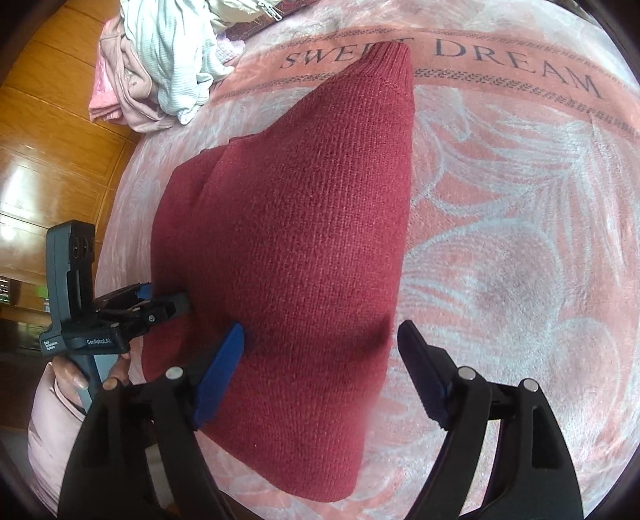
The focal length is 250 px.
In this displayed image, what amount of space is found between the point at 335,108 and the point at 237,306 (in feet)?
0.384

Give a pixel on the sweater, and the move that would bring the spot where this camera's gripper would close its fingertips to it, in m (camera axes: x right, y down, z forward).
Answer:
[300, 248], offset (-0.010, -0.042, -0.024)

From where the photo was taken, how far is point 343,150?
10.8cm

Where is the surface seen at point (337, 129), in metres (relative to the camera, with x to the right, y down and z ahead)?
(0.008, -0.067, 0.111)

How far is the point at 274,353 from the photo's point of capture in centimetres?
10.6

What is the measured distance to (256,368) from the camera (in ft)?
0.354

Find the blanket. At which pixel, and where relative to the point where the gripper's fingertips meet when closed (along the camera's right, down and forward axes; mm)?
[499, 199], offset (118, -77, -2)

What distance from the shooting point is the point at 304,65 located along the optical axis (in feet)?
0.805

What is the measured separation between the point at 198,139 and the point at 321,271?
367 millimetres

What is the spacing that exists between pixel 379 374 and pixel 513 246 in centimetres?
11.4

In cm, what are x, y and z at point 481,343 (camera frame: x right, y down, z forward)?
(9.8, 5.0, 12.0)

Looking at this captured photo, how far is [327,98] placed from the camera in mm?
118

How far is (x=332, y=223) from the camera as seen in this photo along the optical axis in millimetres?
104

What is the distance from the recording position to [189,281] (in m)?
0.161

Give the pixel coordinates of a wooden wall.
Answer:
(40,140)

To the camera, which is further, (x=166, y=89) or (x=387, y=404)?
(x=166, y=89)

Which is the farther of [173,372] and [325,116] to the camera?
[325,116]

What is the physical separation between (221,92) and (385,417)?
0.511 meters

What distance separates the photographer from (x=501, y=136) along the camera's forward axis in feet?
0.417

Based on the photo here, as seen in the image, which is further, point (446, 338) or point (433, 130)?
point (433, 130)
